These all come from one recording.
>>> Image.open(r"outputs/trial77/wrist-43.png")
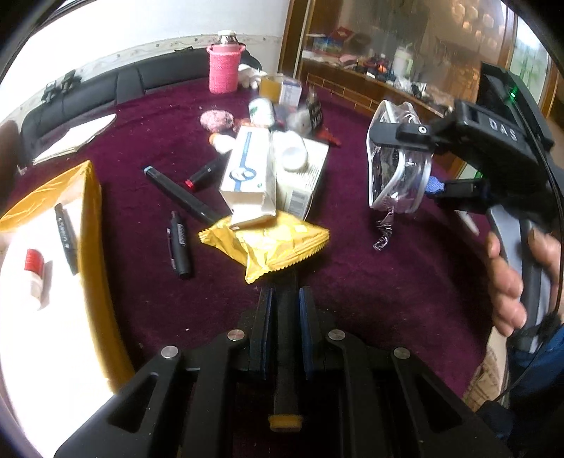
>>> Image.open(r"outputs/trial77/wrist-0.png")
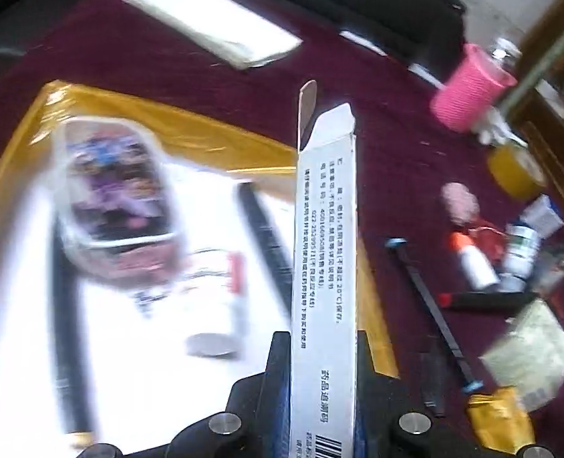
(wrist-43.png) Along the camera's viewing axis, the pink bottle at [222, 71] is 409mm out.
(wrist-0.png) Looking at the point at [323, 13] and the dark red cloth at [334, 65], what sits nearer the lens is the dark red cloth at [334, 65].
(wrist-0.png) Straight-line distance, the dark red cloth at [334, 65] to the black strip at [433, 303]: 392mm.
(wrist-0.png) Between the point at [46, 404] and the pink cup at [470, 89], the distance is 658mm.
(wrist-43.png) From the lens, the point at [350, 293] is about 167mm away.
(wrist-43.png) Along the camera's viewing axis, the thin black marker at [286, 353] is 89mm out.
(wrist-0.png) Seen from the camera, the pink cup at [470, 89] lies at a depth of 576mm.
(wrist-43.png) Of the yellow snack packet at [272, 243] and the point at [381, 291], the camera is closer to the yellow snack packet at [272, 243].
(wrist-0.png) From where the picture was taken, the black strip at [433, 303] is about 309mm away.
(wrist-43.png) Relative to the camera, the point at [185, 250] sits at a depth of 162mm.
